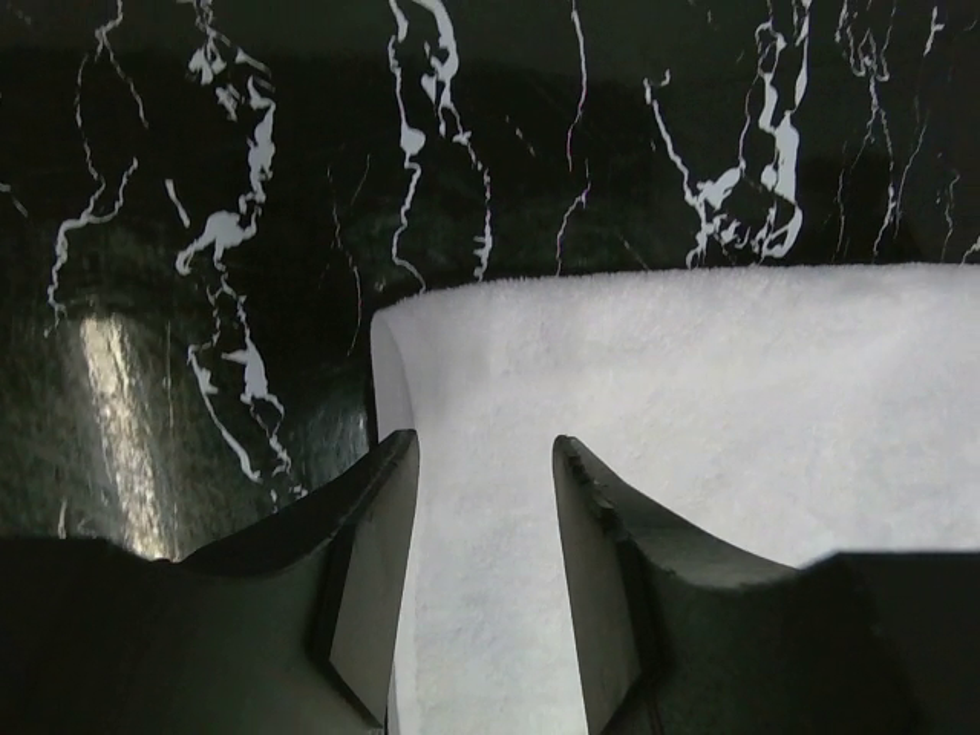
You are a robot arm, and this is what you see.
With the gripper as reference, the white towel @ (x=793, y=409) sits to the right.
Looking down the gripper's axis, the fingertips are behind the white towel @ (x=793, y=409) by 70mm.
